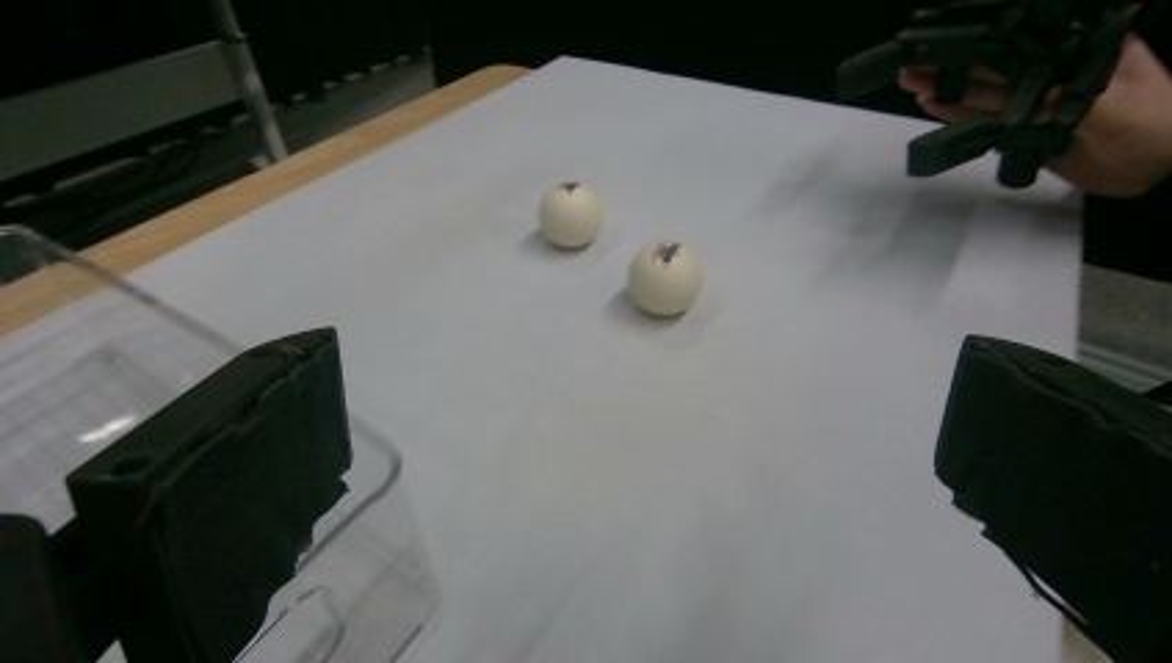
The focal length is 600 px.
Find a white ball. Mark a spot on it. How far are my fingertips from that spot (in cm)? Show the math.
Where the fingertips would meet: at (640, 366), depth ≈ 11.2 cm
White ball: at (664, 272), depth ≈ 30.9 cm
Forward = object depth - fingertip depth = 30.9 - 11.2 = 19.7 cm
Right of the fingertips ≈ 3.1 cm
Down from the fingertips ≈ -3.7 cm
Total distance = √(forward² + right² + down²) = √(19.7² + 3.1² + (-3.7)²) = 20.3 cm
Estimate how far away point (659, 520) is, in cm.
23.8
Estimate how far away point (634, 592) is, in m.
0.22
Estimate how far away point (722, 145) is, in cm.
49.6
